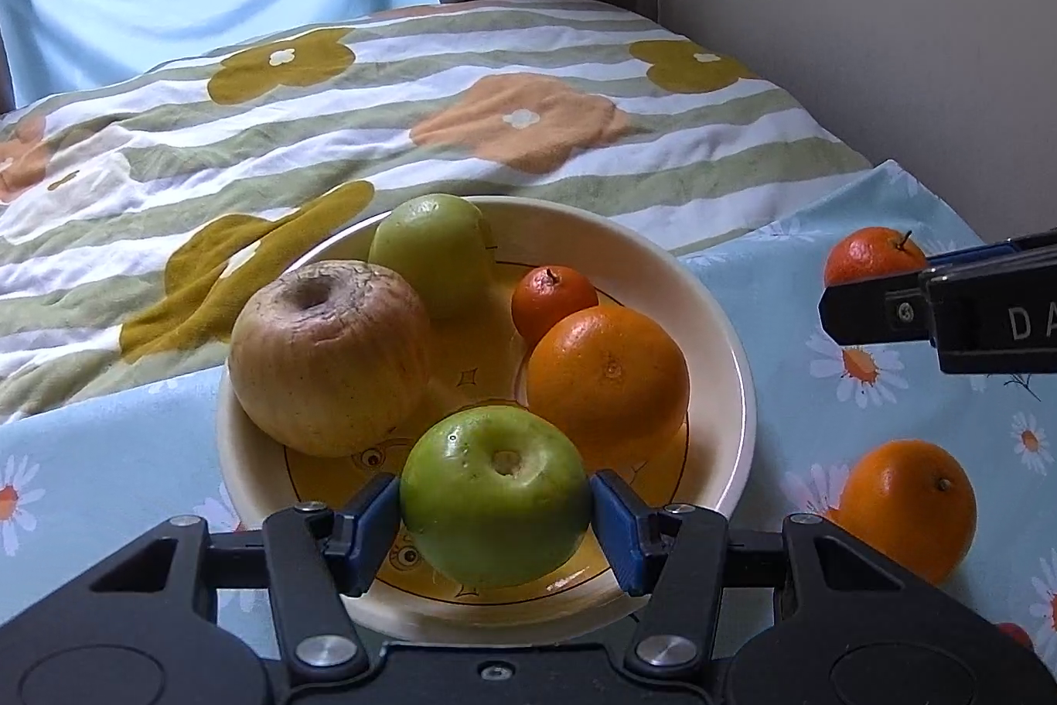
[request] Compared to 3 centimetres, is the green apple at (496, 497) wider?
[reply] yes
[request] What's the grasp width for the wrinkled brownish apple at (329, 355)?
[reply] 7.2 centimetres
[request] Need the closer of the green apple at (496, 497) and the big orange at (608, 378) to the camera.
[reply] the green apple
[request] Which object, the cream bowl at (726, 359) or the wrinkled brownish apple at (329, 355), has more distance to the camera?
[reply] the cream bowl
